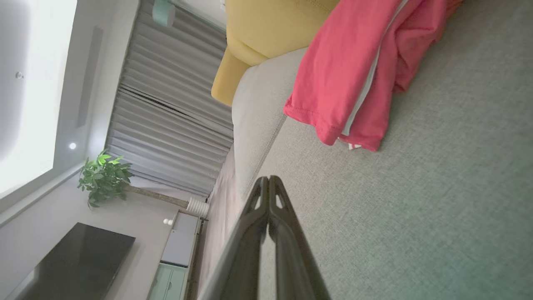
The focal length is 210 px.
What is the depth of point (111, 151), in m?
3.621
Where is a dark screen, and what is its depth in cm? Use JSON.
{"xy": [71, 262], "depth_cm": 203.7}
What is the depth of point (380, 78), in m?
0.157
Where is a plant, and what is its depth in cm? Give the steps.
Position in the image: (104, 179)
Opposite edges: (95, 207), (111, 157)
Size in pixels = sqrt((111 - 95)^2 + (207 - 157)^2) = 52 px
Real size: about 76.9 cm
Distance = focal length * real size / size in pixels = 210 * 76.9 / 52 = 310.6 cm
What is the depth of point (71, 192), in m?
2.872
